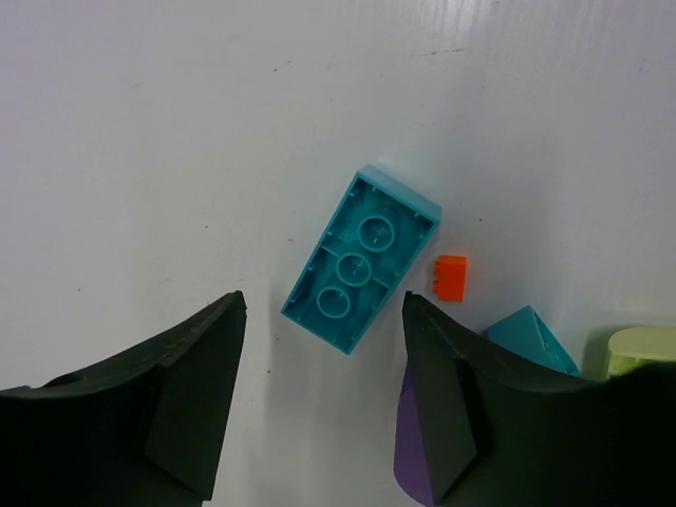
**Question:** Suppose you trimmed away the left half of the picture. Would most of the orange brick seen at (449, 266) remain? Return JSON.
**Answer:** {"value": "yes"}

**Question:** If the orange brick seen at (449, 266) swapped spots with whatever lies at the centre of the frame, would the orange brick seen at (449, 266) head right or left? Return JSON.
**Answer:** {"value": "left"}

